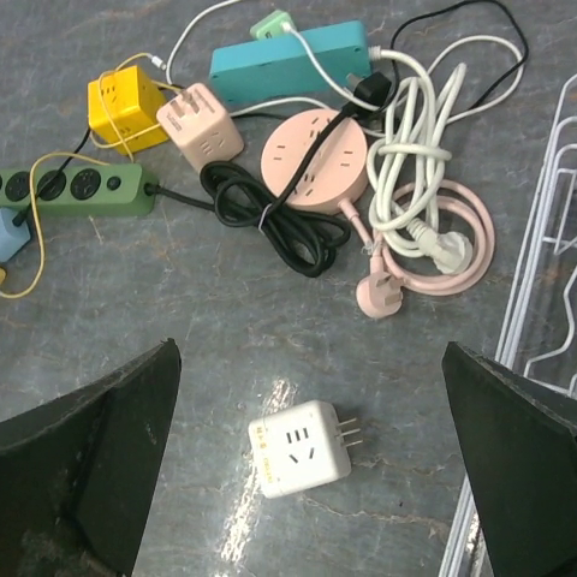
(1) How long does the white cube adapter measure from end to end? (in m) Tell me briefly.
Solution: Judging from the image, the white cube adapter is about 0.080 m long.
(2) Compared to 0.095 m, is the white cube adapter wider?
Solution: No
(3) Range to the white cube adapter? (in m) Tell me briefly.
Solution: The white cube adapter appears at a camera distance of 0.329 m.
